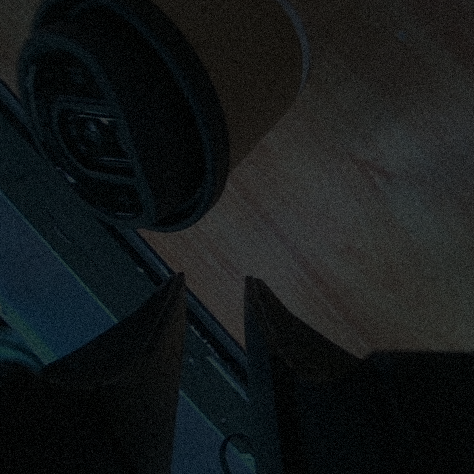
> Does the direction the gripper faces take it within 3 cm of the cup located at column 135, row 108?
nope
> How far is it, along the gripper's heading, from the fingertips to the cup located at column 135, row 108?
1.9 cm
